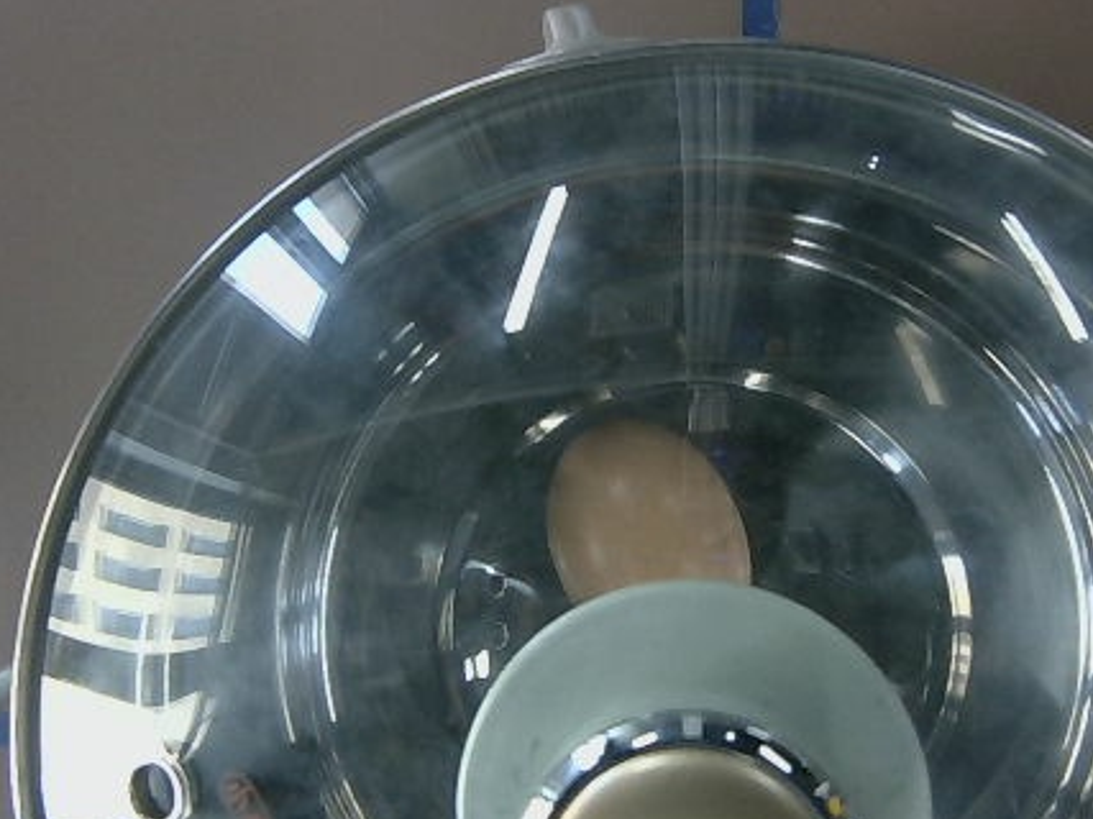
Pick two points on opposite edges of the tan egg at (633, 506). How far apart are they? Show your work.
Physical size ≈ 4.3 cm
Edge pixels: (548, 516), (731, 496)
Apparent size = √((731 - 548)² + (516 - 496)²) = 184 px
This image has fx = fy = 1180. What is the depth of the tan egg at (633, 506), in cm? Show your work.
Depth = focal length × physical size / apparent size = 1180 × 4.3 / 184 = 27.6 cm
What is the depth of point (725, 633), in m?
0.17
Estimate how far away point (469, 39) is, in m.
0.34
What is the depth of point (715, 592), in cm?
17.1
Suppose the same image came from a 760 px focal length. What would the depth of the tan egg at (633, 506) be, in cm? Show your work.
Depth = focal length × physical size / apparent size = 760 × 4.3 / 184 = 17.8 cm
